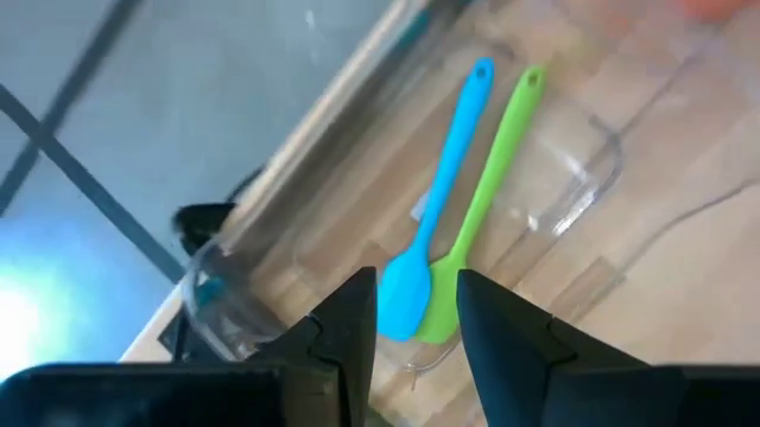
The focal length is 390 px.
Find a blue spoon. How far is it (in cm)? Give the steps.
Location: (405, 282)
Endpoints: (390, 338), (465, 81)
Apparent span = √((465 - 390)² + (338 - 81)²) = 268 px
Physical span ≈ 18.9 cm
Depth = focal length × physical span / apparent span = 390 × 18.9 / 268 = 27.5 cm
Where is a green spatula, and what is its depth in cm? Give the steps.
Location: (436, 330)
Endpoints: (427, 341), (526, 70)
Apparent span = √((526 - 427)² + (341 - 70)²) = 289 px
Physical span ≈ 20.1 cm
Depth = focal length × physical span / apparent span = 390 × 20.1 / 289 = 27.1 cm
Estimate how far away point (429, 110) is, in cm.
27.6
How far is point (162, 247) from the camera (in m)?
1.301
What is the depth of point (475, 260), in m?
0.279
